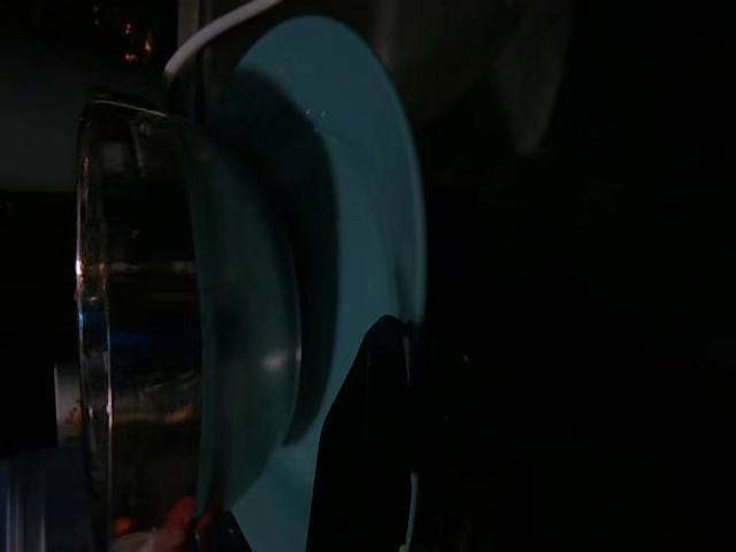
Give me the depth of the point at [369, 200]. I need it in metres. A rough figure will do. Roughly 0.14m.
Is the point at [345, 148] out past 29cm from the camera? no
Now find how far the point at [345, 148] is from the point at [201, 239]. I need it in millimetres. Roughly 52mm in a straight line.
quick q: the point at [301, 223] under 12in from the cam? yes
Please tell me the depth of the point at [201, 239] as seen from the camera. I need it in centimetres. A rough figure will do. 13cm from the camera.
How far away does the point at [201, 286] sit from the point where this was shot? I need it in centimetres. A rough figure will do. I'd estimate 12cm.
